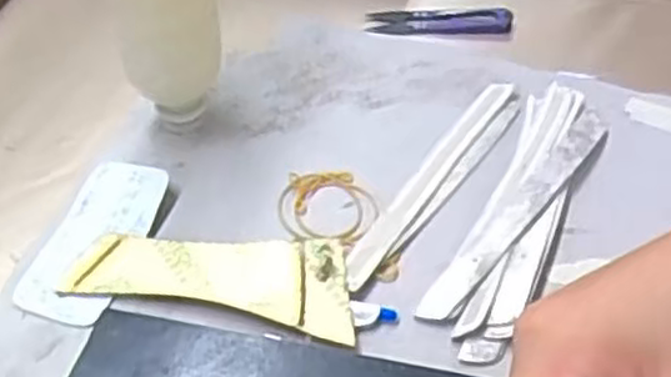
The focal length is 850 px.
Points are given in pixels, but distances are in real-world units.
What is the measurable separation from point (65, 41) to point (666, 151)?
39.8 cm

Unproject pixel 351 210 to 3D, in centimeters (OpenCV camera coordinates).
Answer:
(0.9, 1.3, 49.7)

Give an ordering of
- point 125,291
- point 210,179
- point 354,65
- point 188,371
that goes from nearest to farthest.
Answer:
point 188,371 → point 125,291 → point 210,179 → point 354,65

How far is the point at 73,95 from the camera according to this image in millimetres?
558

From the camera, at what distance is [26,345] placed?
439mm

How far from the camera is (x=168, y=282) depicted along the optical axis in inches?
17.89

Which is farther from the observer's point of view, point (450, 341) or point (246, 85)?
point (246, 85)

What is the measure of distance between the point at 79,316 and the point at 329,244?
13.7 centimetres

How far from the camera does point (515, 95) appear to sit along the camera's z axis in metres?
0.547

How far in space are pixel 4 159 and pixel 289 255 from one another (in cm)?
19.9

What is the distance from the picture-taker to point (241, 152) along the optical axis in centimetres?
52.7

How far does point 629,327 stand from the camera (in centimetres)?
21.7

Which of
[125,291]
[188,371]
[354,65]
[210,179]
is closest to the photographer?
[188,371]

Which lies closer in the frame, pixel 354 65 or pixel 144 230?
pixel 144 230

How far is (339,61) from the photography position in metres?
0.574

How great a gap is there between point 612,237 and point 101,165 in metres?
0.300

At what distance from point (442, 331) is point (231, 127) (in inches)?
7.58

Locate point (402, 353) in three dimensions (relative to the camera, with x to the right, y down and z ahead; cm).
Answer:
(3.5, 8.5, 43.6)

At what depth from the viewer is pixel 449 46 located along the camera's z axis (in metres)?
0.583

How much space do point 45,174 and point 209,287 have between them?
0.142m

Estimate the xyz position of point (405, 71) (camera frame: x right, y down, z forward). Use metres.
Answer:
(0.047, -0.078, 0.568)

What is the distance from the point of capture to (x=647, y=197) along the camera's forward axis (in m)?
0.497

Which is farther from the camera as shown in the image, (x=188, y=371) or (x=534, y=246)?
(x=534, y=246)
